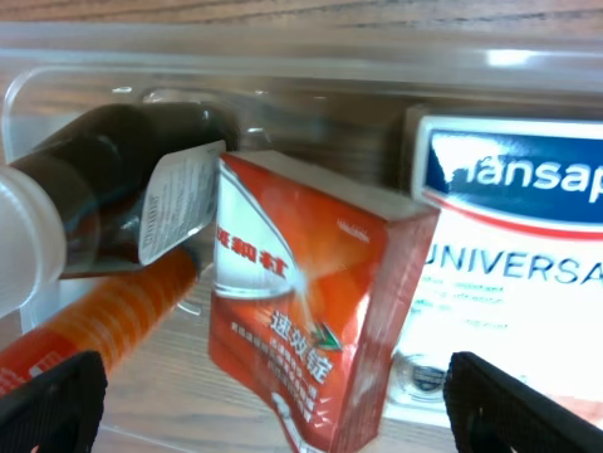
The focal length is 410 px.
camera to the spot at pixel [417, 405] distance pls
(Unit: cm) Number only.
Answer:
14.3
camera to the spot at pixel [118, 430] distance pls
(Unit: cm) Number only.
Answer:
23.2
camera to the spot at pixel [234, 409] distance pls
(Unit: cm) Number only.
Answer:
21.3
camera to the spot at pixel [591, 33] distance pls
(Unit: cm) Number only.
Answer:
14.1
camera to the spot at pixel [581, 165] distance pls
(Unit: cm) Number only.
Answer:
11.1
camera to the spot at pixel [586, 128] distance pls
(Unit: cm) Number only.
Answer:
10.9
